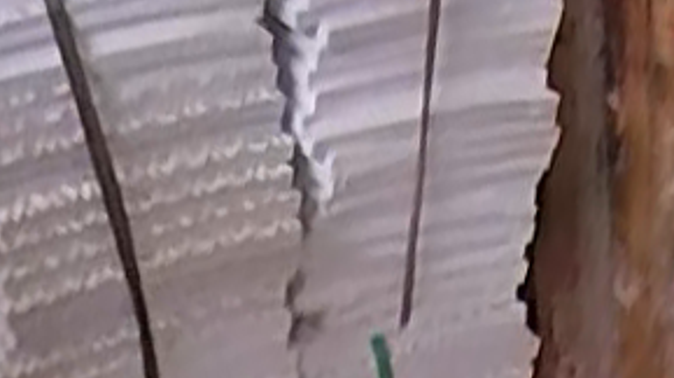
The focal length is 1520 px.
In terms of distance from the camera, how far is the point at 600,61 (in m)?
0.899

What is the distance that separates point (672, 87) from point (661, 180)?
0.059 meters

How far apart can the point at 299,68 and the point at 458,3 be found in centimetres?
8.7

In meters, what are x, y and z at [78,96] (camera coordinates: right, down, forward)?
(-0.112, -0.040, 0.670)

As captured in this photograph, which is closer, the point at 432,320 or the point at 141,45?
the point at 141,45

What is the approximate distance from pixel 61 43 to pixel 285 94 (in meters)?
0.117

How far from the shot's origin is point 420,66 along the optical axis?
0.749 meters

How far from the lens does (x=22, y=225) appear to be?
676 millimetres

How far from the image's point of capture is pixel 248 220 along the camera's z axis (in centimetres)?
71.8

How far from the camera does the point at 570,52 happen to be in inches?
36.15

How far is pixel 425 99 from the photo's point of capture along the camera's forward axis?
756 mm

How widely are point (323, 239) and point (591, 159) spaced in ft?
0.799

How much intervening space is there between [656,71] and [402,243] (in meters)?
0.190

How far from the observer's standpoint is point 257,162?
72.4cm

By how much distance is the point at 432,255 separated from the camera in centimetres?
78.3

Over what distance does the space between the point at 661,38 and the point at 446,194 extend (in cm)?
16.2

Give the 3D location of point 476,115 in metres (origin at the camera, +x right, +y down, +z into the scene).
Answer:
(0.071, -0.037, 0.769)

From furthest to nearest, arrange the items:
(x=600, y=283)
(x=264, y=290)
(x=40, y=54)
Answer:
(x=600, y=283), (x=264, y=290), (x=40, y=54)

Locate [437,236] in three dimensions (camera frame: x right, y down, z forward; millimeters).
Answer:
(52, 25, 780)

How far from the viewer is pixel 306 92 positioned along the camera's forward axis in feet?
2.389

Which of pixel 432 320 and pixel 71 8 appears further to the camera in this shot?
pixel 432 320

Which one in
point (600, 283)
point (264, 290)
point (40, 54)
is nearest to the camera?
point (40, 54)
